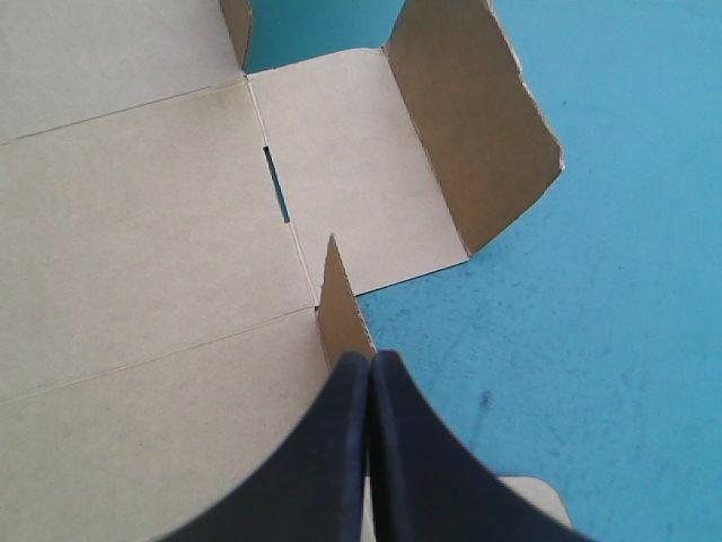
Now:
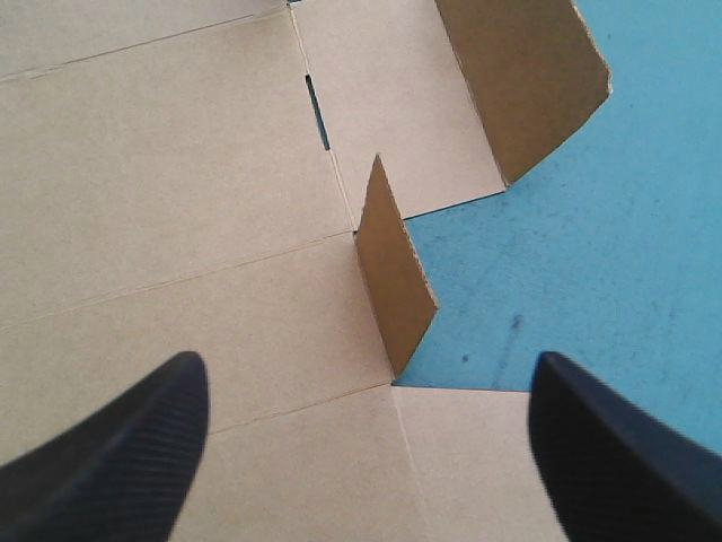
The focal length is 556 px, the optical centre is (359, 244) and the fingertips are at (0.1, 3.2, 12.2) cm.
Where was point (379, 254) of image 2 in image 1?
[337, 334]
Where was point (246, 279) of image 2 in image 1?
[202, 362]
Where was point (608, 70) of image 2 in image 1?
[560, 146]
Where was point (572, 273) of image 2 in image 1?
[539, 346]
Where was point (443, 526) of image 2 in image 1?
out of view
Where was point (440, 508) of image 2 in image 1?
out of view
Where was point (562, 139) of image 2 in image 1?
[520, 211]
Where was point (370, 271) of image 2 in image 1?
[331, 350]
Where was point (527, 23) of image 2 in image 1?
[480, 97]
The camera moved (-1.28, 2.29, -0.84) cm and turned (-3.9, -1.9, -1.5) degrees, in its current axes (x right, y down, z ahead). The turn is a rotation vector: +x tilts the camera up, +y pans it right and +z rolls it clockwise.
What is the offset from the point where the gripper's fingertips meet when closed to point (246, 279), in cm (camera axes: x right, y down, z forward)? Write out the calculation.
Same point in image 1: (202, 362)
Lens distortion: small
With the camera's turn undone = (202, 362) rotated by (3.9, 1.9, 1.5) degrees = (221, 318)
Shift in y = 318 − 279 = 39 px
Pixels from centre = 318 − 244 = 74 px
Depth = (focal length × move down − pixels from centre × move ahead) / shift = (556 × 2.29 − 74 × (-0.84)) / 39 = (1273.24 − (-62.16)) / 39 = 1335.4 / 39 = 34.2 cm
Right of the camera = (x − centre x) × depth / focal length = (246 − 359) × 34.2 / 556 = -7.0 cm
Down from the camera = (y − centre y) × depth / focal length = (279 − 244) × 34.2 / 556 = 2.2 cm
From the fingertips = (right, down, depth) − fingertips = (-7.0, 2.2, 34.2) − (0.1, 3.2, 12.2) = (-7.1, -1.0, 22.0) cm
Between the fingers? no
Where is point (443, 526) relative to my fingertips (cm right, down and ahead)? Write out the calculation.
Same point in image 1: out of view, so can't triangulate
Depth ≈ 30.2 cm
Right of the camera = (x − centre x) × depth / focal length = (443 − 359) × 30.2 / 556 = 4.6 cm
Down from the camera = (y − centre y) × depth / focal length = (526 − 244) × 30.2 / 556 = 15.3 cm
From the fingertips = (right, down, depth) − fingertips = (4.6, 15.3, 30.2) − (0.1, 3.2, 12.2) = (4.5, 12.1, 18.0) cm
Between the fingers? no
